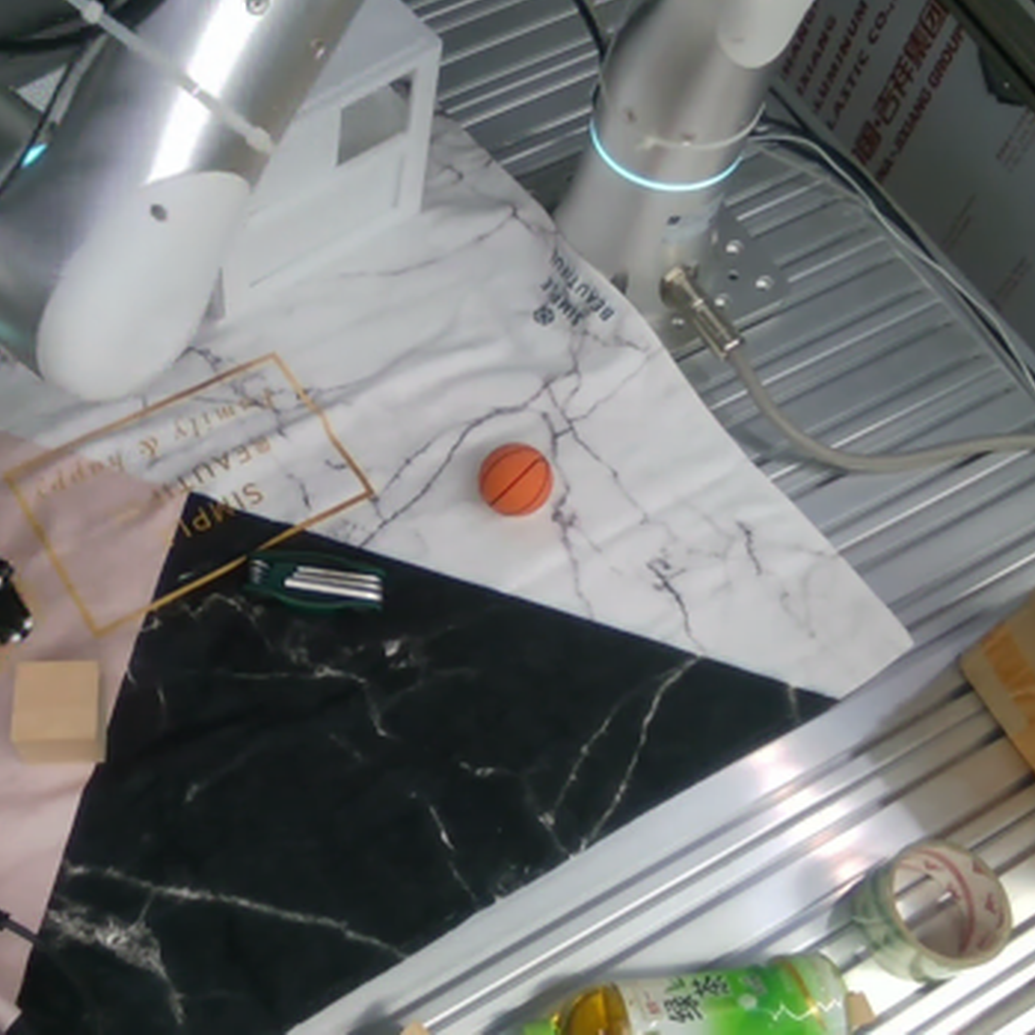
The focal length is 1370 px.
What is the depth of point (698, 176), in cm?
106.9
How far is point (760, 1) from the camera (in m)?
0.900
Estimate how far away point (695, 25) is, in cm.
94.5
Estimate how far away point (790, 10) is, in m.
0.932
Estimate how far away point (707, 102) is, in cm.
99.8
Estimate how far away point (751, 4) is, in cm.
90.0
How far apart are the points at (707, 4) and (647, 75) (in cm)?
8.8
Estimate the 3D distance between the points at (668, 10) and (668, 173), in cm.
14.2
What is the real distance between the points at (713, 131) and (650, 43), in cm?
8.7
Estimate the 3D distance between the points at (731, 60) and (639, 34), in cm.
7.4
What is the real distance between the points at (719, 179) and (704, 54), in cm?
14.4
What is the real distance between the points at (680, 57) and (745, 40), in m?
0.049
